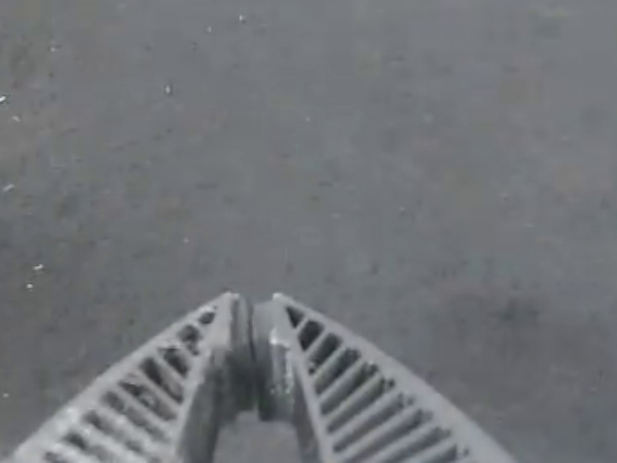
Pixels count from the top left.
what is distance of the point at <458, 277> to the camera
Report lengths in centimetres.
20.9
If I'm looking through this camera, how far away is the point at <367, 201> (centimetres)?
22.7
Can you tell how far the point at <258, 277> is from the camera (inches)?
8.5
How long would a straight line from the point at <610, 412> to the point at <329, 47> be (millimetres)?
144
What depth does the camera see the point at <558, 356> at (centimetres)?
19.3
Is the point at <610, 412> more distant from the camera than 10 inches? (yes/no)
no
